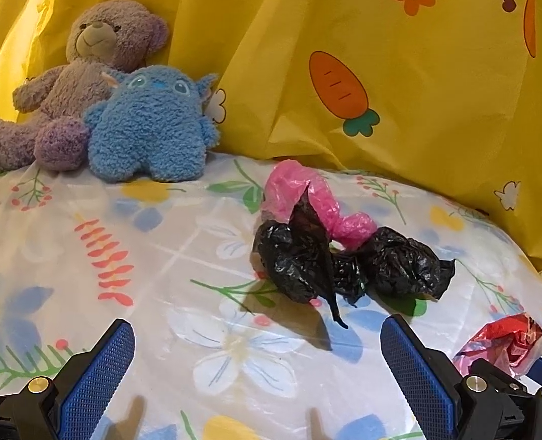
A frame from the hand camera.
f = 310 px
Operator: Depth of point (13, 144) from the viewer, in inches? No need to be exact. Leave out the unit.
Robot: 13
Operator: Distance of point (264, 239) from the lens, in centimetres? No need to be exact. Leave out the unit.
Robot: 20
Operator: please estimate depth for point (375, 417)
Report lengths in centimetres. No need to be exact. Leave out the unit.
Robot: 16
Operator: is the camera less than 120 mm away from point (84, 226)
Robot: No.
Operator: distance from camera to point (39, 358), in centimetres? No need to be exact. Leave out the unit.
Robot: 14
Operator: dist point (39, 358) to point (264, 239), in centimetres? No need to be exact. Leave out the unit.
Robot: 17
